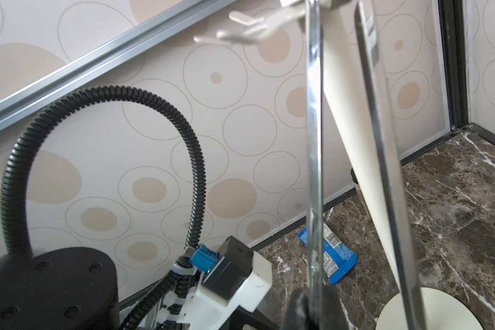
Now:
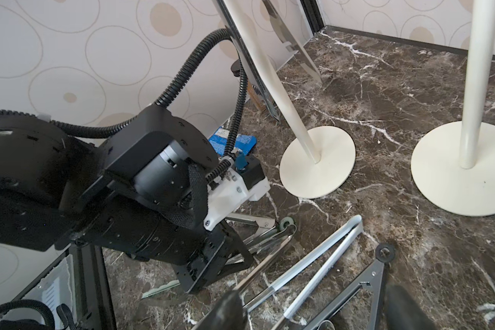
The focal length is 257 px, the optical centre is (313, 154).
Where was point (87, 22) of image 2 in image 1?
[232, 100]
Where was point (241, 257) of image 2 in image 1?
out of view
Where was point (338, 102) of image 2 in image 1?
[478, 263]
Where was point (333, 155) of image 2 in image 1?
out of view
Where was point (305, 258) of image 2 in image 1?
out of view
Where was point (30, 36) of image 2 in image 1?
[186, 109]
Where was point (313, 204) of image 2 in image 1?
out of view
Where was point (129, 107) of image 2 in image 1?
[244, 175]
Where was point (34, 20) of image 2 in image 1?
[192, 97]
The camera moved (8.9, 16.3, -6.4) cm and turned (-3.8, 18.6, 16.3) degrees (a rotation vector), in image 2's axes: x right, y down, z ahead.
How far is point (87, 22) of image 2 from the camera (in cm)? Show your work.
In image 1: (232, 100)
Lens distortion: small, but non-square pixels can throw off triangulation
Depth ~ 45.4 cm
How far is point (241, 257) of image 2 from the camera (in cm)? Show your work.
In image 1: out of view, so can't triangulate
Depth ~ 35.2 cm
